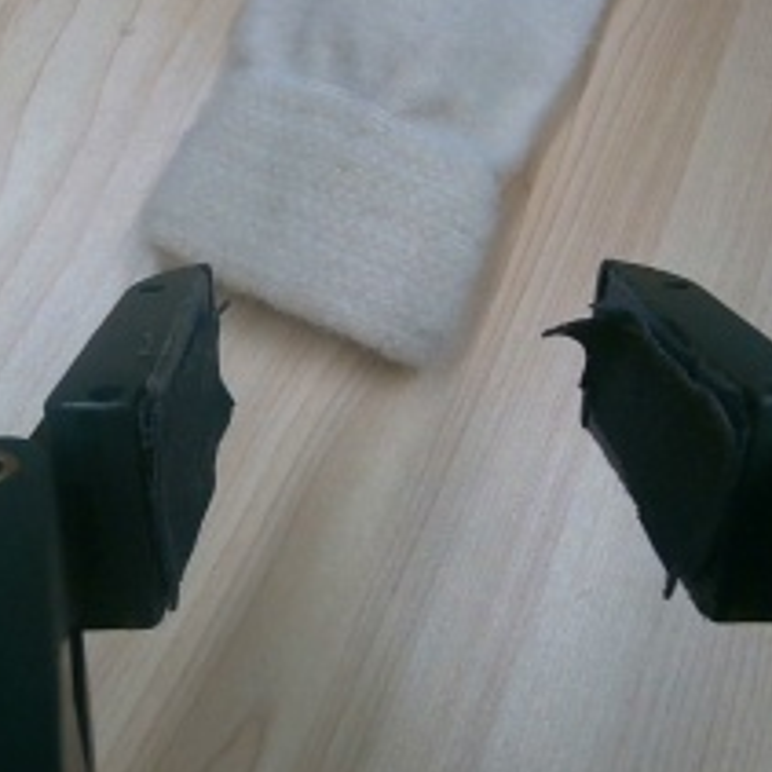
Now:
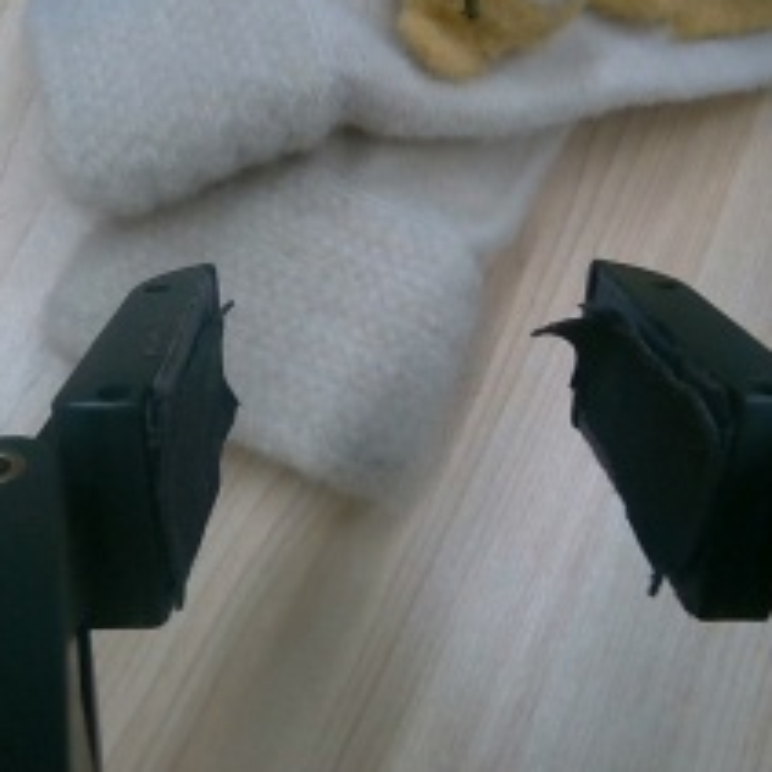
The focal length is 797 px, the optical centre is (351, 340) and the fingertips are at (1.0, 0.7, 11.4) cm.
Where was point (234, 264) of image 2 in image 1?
[299, 176]
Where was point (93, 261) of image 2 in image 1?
[182, 174]
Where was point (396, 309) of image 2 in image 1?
[432, 212]
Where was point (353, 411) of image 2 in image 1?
[400, 291]
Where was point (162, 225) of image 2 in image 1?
[236, 147]
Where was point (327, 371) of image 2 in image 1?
[378, 259]
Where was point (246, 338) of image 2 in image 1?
[312, 233]
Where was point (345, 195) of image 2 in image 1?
[386, 123]
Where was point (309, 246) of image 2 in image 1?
[360, 162]
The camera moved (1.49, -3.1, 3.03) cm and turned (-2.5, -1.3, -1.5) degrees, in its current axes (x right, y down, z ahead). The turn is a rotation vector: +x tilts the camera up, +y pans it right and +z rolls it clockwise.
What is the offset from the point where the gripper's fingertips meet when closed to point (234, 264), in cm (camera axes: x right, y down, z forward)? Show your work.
In image 1: (299, 176)
Lens distortion: small
With the camera's turn undone = (299, 176) rotated by (2.5, 1.3, 1.5) degrees = (322, 139)
Disparity in y = 139 - 264 = -125 px
Pixels from centre = 139 - 340 = -201 px
Depth = (focal length · move down - pixels from centre · move ahead) / disparity = (797 · (-3.1) - (-201) · 3.03) / (-125) = (-2470.7 - (-609.03)) / (-125) = -1861.67 / (-125) = 14.9 cm
Right of the camera = (x - centre x) · depth / focal length = (234 - 351) · 14.9 / 797 = -2.2 cm
Down from the camera = (y - centre y) · depth / focal length = (264 - 340) · 14.9 / 797 = -1.4 cm
From the fingertips = (right, down, depth) - fingertips = (-2.2, -1.4, 14.9) - (1.0, 0.7, 11.4) = (-3.2, -2.1, 3.5) cm
Would closing now pinch that exact spot? no
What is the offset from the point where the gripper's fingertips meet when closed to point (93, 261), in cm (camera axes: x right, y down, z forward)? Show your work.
In image 1: (182, 174)
Lens distortion: small
With the camera's turn undone = (182, 174) rotated by (2.5, 1.3, 1.5) degrees = (204, 134)
Disparity in y = 134 - 261 = -127 px
Pixels from centre = 134 - 340 = -206 px
Depth = (focal length · move down - pixels from centre · move ahead) / disparity = (797 · (-3.1) - (-206) · 3.03) / (-127) = (-2470.7 - (-624.18)) / (-127) = -1846.52 / (-127) = 14.5 cm
Right of the camera = (x - centre x) · depth / focal length = (93 - 351) · 14.5 / 797 = -4.7 cm
Down from the camera = (y - centre y) · depth / focal length = (261 - 340) · 14.5 / 797 = -1.4 cm
From the fingertips = (right, down, depth) - fingertips = (-4.7, -1.4, 14.5) - (1.0, 0.7, 11.4) = (-5.7, -2.1, 3.1) cm
Would closing now pinch that exact spot? no
